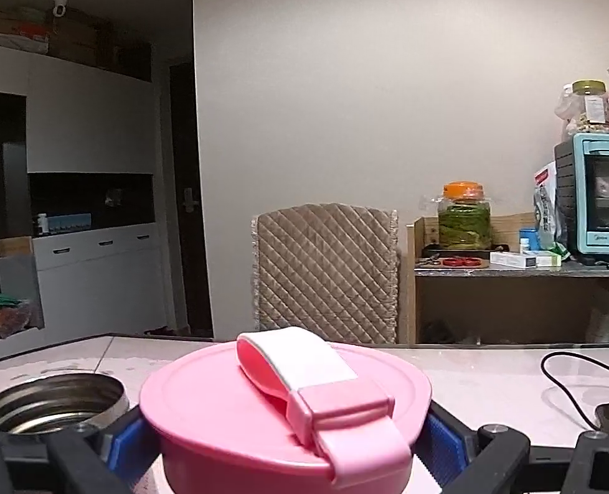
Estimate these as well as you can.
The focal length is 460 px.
How far does the camera sit from the point at 240,268? Answer in m. 1.56
How far does the camera sit from the point at 198,449? Answer in m. 0.10
How far does the camera sit from the point at 545,247? Answer in m. 1.07
How far does the camera sit from the point at 93,86? Answer in m. 2.58
